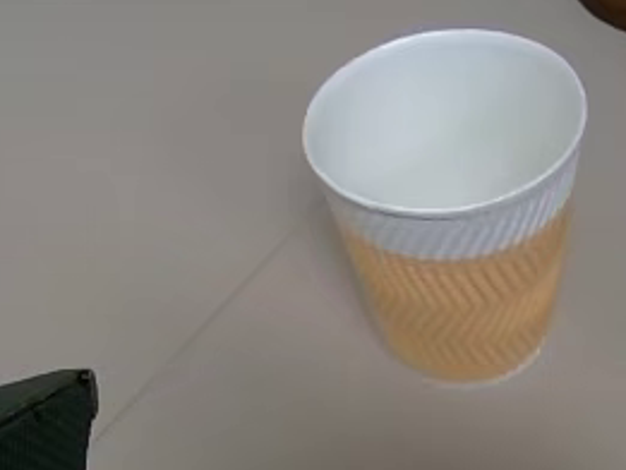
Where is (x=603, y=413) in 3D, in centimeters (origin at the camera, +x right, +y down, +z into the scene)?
(8.6, 5.3, 27.7)

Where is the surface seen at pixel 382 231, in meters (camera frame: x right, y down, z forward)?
(0.017, -0.001, 0.234)

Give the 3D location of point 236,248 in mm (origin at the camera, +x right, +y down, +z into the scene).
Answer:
(-29, 5, 355)

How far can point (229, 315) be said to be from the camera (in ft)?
1.09

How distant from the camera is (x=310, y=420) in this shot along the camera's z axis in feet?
0.97

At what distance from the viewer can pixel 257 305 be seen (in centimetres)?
33.3

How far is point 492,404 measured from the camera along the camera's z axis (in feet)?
0.94

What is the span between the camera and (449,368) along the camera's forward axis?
27.8 cm

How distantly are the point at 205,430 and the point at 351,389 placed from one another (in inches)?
1.93

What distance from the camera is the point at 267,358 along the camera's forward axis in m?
0.32

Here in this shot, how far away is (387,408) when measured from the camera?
0.29m

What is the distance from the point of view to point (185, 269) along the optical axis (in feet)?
1.16

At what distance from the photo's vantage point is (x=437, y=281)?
0.796ft

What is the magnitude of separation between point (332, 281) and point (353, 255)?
2.90 inches

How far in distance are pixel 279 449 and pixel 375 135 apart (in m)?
0.10
